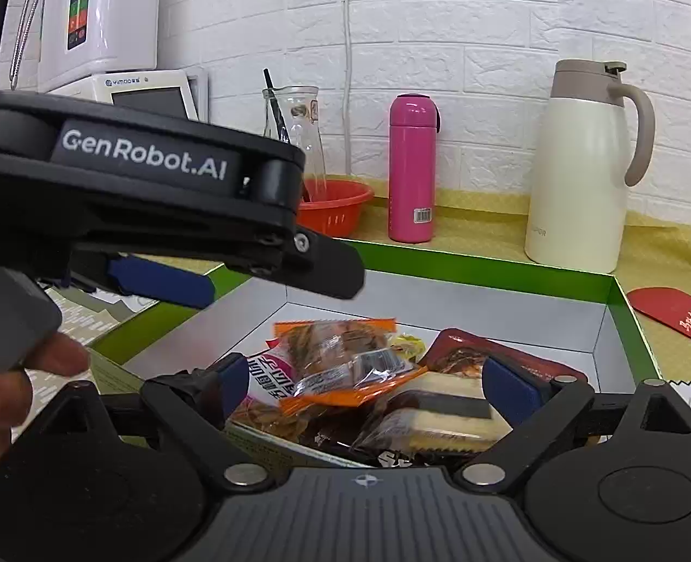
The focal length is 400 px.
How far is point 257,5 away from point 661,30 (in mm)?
668

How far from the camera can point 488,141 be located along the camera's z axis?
1.777ft

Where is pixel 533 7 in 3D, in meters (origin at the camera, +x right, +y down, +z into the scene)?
(0.262, -0.384, 0.432)

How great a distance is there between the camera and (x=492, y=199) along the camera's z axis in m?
0.560

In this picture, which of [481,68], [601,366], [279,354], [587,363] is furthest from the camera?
[481,68]

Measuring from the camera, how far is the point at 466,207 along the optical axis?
57.9cm

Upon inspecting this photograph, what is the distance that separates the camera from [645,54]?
38.7cm

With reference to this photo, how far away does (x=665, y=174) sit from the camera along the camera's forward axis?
43.9 centimetres

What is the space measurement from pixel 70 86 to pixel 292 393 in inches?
27.02

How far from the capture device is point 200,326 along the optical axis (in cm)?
27.1

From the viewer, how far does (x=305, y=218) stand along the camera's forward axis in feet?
1.661

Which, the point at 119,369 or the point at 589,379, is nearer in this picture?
the point at 119,369

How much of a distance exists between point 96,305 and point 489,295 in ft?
1.253

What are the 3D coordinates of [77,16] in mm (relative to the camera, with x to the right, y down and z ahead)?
(-501, -467, 498)

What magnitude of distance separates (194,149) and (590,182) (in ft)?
1.508

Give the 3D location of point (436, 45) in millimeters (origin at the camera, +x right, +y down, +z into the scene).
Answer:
(131, -344, 514)

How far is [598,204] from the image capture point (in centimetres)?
40.0

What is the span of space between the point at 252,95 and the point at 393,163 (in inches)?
12.73

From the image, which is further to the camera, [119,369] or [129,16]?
[129,16]

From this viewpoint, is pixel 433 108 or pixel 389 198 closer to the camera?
pixel 433 108

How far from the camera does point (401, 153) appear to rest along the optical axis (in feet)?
1.687

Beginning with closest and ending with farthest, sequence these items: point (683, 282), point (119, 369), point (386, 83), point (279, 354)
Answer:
point (119, 369) < point (279, 354) < point (683, 282) < point (386, 83)

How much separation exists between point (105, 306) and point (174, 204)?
385 mm
